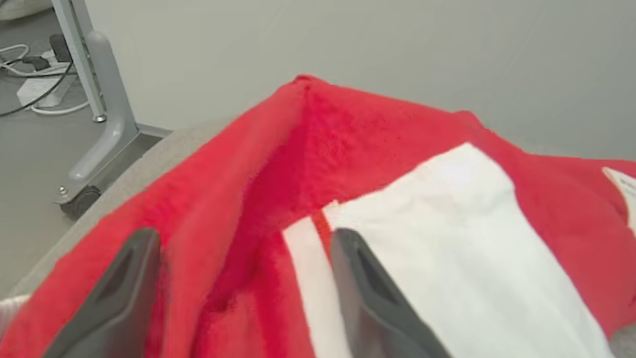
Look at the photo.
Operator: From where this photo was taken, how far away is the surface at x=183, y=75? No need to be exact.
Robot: 68 centimeters
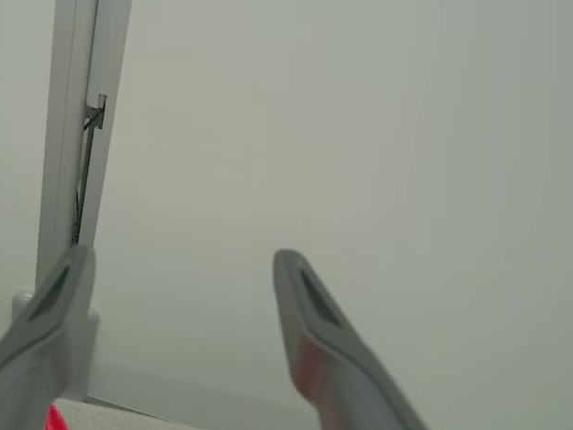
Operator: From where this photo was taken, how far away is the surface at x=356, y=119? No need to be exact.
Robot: 46 centimeters
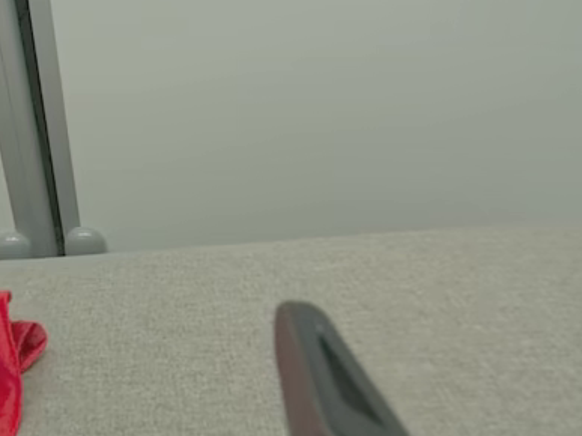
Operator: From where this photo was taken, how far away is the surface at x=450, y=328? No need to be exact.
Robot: 33 centimeters
